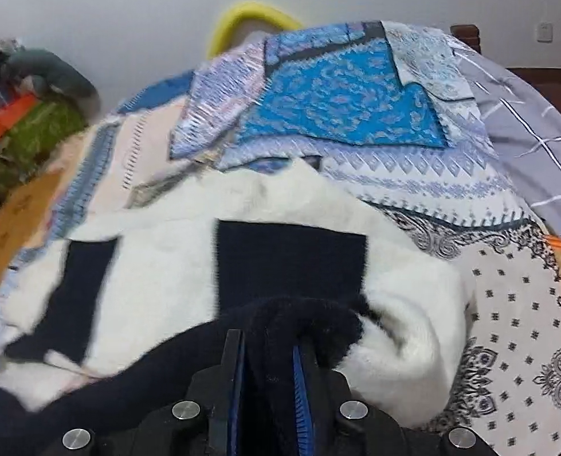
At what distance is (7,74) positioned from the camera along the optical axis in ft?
3.81

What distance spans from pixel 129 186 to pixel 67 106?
133.7cm

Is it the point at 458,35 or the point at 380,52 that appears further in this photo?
the point at 458,35

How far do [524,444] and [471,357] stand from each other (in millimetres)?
82

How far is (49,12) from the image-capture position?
3.885ft

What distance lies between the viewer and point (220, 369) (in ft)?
0.30

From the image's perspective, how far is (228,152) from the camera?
40.2 centimetres

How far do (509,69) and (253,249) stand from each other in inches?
64.07

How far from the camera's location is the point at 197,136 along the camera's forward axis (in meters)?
0.57

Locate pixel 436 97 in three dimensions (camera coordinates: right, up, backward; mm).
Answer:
(212, 179, -423)

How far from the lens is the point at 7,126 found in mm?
1165

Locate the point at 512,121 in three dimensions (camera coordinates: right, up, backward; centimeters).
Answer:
(29.6, 14.1, -36.8)

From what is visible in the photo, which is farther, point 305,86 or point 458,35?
point 458,35

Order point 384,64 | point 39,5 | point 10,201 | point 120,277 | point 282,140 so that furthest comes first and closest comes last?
point 39,5, point 10,201, point 384,64, point 282,140, point 120,277

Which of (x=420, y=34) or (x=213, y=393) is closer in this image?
(x=213, y=393)

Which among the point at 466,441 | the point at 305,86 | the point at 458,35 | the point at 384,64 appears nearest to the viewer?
the point at 466,441

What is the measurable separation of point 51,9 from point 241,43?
0.96m

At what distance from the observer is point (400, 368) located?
0.13m

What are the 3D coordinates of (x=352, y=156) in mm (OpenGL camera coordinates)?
(77, 76, -368)

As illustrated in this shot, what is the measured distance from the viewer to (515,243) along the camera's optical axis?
25.8 centimetres

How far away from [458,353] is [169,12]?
155.4 centimetres

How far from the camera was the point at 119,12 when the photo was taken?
122.7 centimetres

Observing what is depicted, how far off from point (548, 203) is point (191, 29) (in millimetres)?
1445
